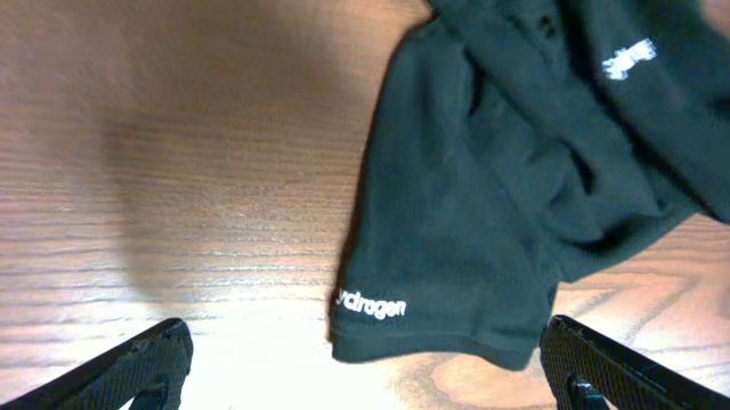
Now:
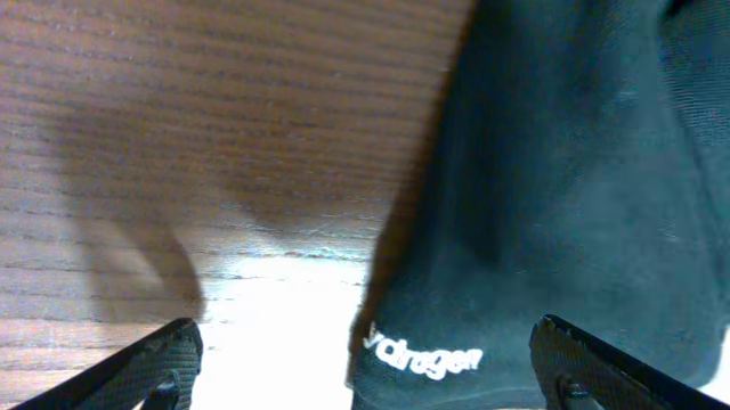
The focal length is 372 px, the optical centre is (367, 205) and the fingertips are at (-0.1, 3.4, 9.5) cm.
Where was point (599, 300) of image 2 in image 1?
[468, 266]
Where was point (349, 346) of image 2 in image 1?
[326, 312]
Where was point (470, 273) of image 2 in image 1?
[391, 256]
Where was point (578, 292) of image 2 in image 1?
[454, 262]
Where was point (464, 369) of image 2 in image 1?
[396, 314]
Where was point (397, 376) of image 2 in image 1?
[357, 316]
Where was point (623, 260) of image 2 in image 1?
[473, 241]
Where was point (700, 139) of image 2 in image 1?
[499, 172]
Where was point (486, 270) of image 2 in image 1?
[400, 254]
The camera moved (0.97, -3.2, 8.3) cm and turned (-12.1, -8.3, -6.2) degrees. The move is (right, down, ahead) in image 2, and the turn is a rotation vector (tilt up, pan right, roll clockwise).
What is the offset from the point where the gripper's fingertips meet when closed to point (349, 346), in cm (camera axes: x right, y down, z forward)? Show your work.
In image 1: (326, 312)
Lens distortion: small
Without the rotation = (326, 312) rotated by (12.1, 8.3, 6.2) degrees = (374, 228)
Parallax in y = 228 - 346 = -118 px
Pixels from centre = 228 - 205 = 23 px
Depth = (focal length × move down - pixels from centre × move ahead) / parallax = (372 × (-3.2) - 23 × 8.3) / (-118) = (-1190.4 - 190.9) / (-118) = -1381.3 / (-118) = 11.7 cm
Right of the camera = (x - centre x) × depth / focal length = (349 - 367) × 11.7 / 372 = -0.6 cm
Down from the camera = (y - centre y) × depth / focal length = (346 - 205) × 11.7 / 372 = 4.4 cm
Offset = (right, down, depth) - fingertips = (-0.6, 4.4, 11.7) - (-0.1, 3.4, 9.5) = (-0.5, 1.0, 2.2) cm
Is that point where the fingertips would close? no
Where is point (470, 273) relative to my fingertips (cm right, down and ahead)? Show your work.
In image 1: (391, 256)
Lens distortion: small
Without the rotation = (391, 256) rotated by (12.1, 8.3, 6.2) degrees = (444, 183)
Parallax in y = 183 - 273 = -90 px
Pixels from centre = 183 - 205 = -22 px
Depth = (focal length × move down - pixels from centre × move ahead) / parallax = (372 × (-3.2) - (-22) × 8.3) / (-90) = (-1190.4 - (-182.6)) / (-90) = -1007.8 / (-90) = 11.2 cm
Right of the camera = (x - centre x) × depth / focal length = (470 - 367) × 11.2 / 372 = 3.1 cm
Down from the camera = (y - centre y) × depth / focal length = (273 - 205) × 11.2 / 372 = 2.0 cm
Offset = (right, down, depth) - fingertips = (3.1, 2.0, 11.2) - (-0.1, 3.4, 9.5) = (3.2, -1.4, 1.7) cm
Is that point where the fingertips would close? no
